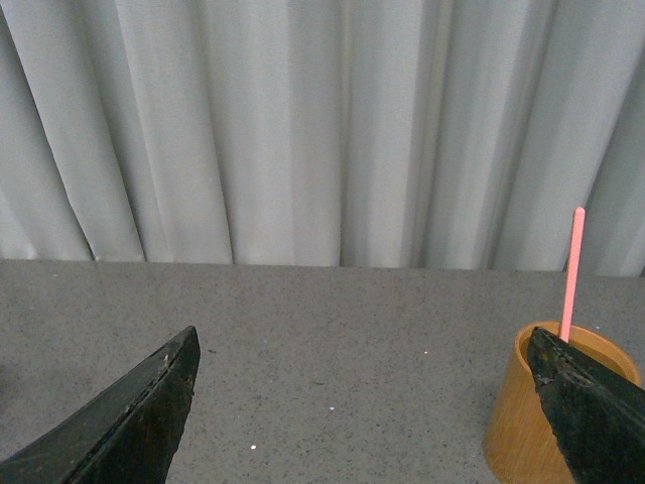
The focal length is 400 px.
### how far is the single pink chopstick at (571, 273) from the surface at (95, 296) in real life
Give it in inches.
~22.8 inches.

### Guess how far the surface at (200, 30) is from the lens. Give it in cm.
~48.3 centimetres.

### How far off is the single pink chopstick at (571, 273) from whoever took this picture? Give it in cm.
~31.4 centimetres.

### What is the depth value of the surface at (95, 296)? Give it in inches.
~22.3 inches.

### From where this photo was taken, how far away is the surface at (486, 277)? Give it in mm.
~609 millimetres.

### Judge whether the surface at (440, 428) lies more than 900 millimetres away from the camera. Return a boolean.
False

